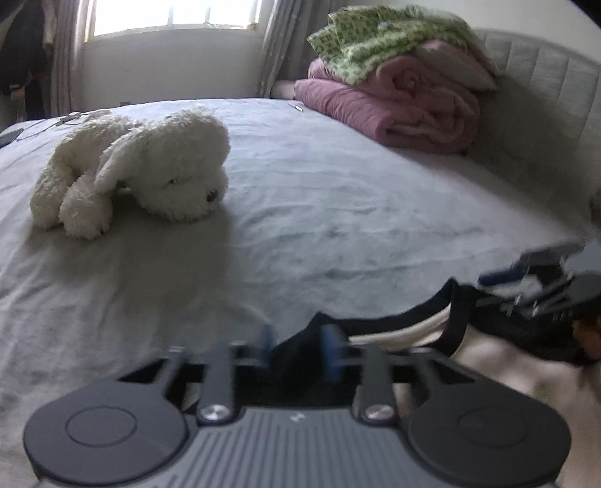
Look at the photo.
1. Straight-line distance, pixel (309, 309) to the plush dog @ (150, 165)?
210 millimeters
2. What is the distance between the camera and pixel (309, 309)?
225 millimeters
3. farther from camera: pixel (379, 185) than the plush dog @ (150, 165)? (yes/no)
yes
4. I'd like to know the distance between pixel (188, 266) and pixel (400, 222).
280 millimeters
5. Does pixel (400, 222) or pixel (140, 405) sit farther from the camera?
pixel (400, 222)
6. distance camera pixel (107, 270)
215 millimeters
